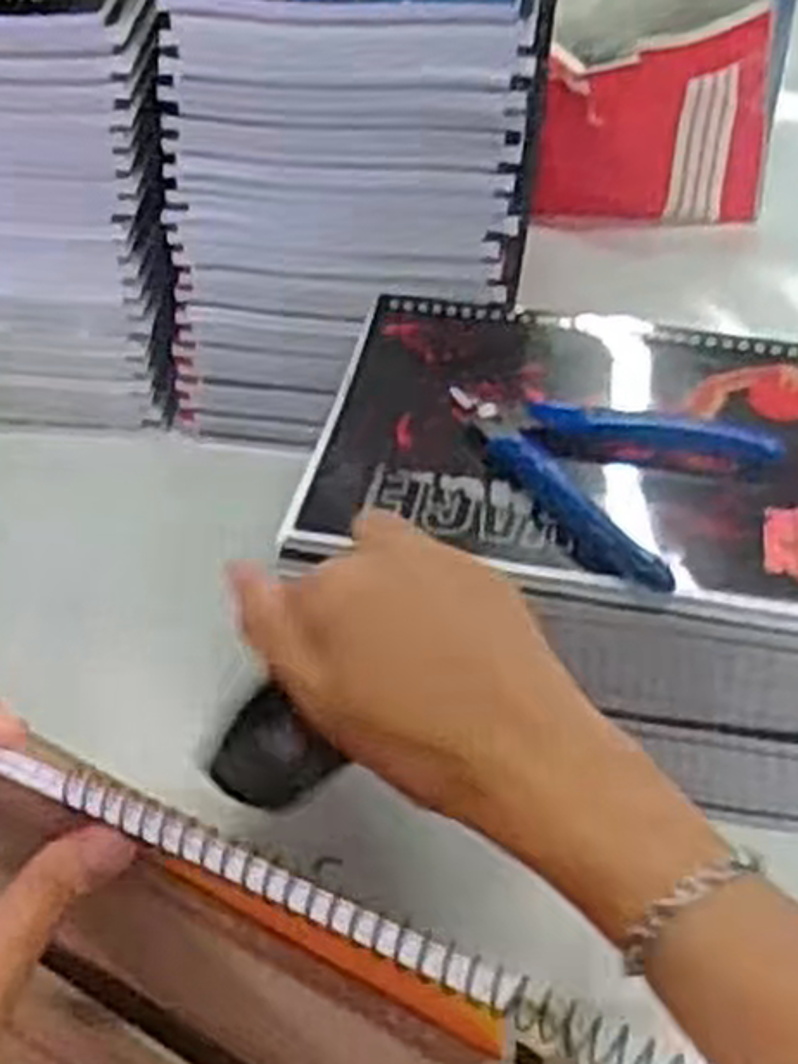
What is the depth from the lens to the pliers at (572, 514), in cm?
51.7
